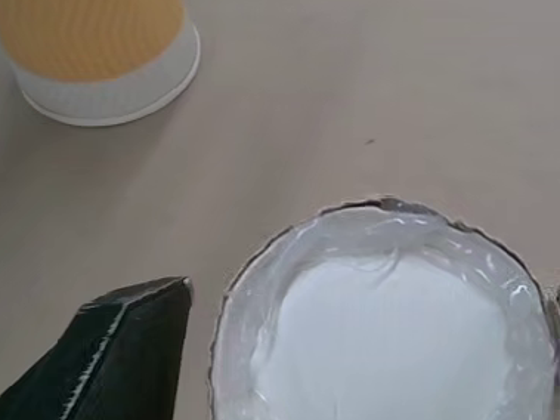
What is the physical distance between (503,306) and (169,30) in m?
0.170

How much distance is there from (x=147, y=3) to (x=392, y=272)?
15.0cm

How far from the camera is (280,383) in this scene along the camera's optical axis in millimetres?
84

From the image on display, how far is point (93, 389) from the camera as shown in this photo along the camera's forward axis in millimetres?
63

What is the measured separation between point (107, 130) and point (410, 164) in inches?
4.38

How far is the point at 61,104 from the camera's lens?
21.7 cm

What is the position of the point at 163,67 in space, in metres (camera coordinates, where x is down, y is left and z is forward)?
(-0.051, 0.041, 0.220)

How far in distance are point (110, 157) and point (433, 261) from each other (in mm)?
154

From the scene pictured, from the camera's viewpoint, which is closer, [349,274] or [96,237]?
[349,274]

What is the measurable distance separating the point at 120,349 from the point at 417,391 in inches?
1.63

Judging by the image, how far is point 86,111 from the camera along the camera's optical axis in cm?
21.8

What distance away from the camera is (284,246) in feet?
0.318

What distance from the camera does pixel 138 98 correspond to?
22.0 centimetres

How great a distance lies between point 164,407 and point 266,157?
5.21 inches

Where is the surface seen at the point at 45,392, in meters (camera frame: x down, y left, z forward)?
(0.019, 0.025, 0.062)

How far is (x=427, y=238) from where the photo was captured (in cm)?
9.6

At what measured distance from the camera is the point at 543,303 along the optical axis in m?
0.084

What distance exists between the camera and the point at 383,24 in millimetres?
250

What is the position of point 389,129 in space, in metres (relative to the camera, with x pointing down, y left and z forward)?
(-0.030, -0.041, 0.217)

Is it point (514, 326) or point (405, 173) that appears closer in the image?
point (514, 326)
